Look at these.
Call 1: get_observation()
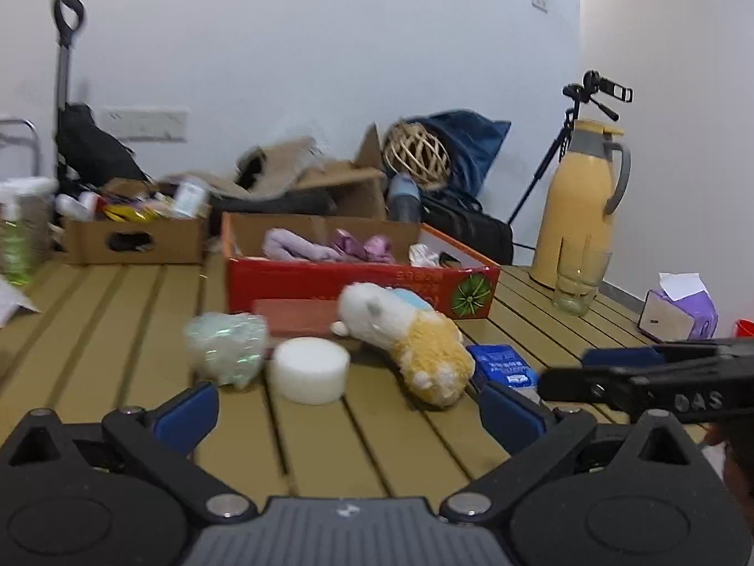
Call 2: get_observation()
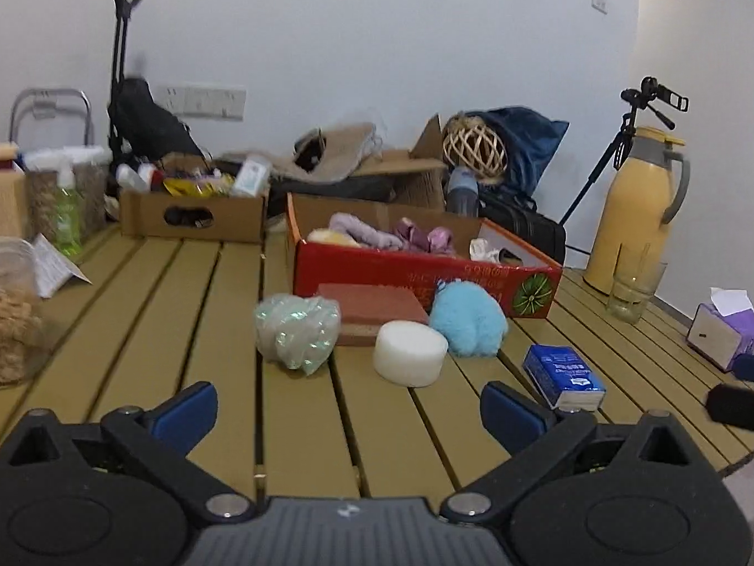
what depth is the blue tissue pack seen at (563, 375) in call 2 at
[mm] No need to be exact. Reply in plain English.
321 mm from the camera.

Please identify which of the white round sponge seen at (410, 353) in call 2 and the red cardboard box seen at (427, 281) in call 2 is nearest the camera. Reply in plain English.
The white round sponge, I think.

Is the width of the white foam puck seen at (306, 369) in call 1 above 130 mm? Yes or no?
No.

